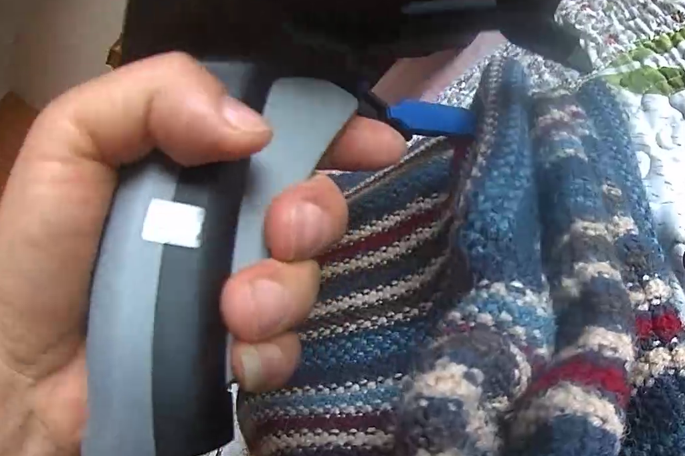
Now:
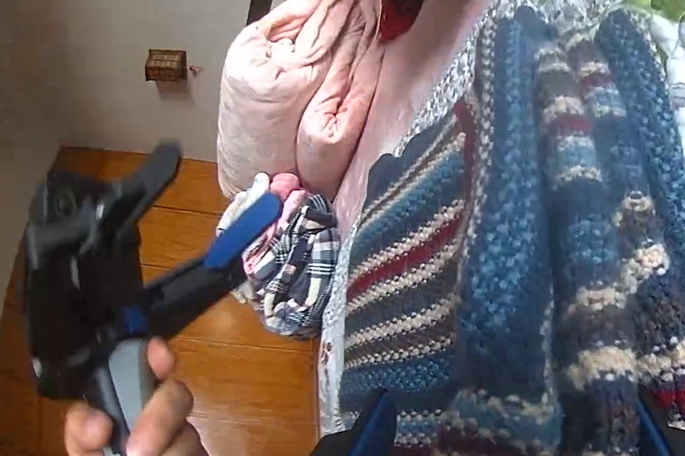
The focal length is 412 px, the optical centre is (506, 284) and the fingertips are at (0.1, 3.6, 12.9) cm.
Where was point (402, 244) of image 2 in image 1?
[359, 231]
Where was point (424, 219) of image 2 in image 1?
[392, 209]
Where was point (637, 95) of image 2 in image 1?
[608, 131]
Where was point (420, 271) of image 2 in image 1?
[379, 253]
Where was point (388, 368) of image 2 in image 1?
[328, 342]
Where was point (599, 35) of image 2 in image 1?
[579, 93]
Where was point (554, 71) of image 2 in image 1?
[550, 97]
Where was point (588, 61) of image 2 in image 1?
[570, 105]
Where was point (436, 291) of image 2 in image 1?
[401, 269]
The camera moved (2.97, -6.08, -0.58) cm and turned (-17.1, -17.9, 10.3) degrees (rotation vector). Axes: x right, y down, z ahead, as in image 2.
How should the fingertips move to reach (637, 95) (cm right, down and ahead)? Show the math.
Match in image 1: (608, 131)
Lens distortion: large, but it has little effect on this depth
With the camera's turn undone = (608, 131) rotated by (17.1, 17.9, -10.3) degrees = (746, -108)
Parallax in y = -108 - 95 = -203 px
Pixels from centre = -108 - 284 = -392 px
Depth = (focal length * move down - pixels from centre * move ahead) / parallax = (412 * (-6.08) - (-392) * (-0.58)) / (-203) = (-2504.96 - 227.36) / (-203) = -2732.32 / (-203) = 13.5 cm
Right of the camera ~ 4.8 cm
Down from the camera ~ -7.0 cm
Offset = (right, down, depth) - fingertips = (4.8, -7.0, 13.5) - (0.1, 3.6, 12.9) = (4.7, -10.6, 0.6) cm
Would closing now pinch that exact spot? no
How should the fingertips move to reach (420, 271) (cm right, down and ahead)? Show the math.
Match in image 1: (379, 253)
Lens distortion: small
With the camera's turn undone = (379, 253) rotated by (17.1, 17.9, -10.3) degrees = (493, 140)
Parallax in y = 140 - 271 = -131 px
Pixels from centre = 140 - 284 = -144 px
Depth = (focal length * move down - pixels from centre * move ahead) / parallax = (412 * (-6.08) - (-144) * (-0.58)) / (-131) = (-2504.96 - 83.52) / (-131) = -2588.48 / (-131) = 19.8 cm
Right of the camera = (x - centre x) * depth / focal length = (420 - 506) * 19.8 / 412 = -4.1 cm
Down from the camera = (y - centre y) * depth / focal length = (271 - 284) * 19.8 / 412 = -0.6 cm
Offset = (right, down, depth) - fingertips = (-4.1, -0.6, 19.8) - (0.1, 3.6, 12.9) = (-4.2, -4.2, 6.9) cm
Would closing now pinch that exact spot? no
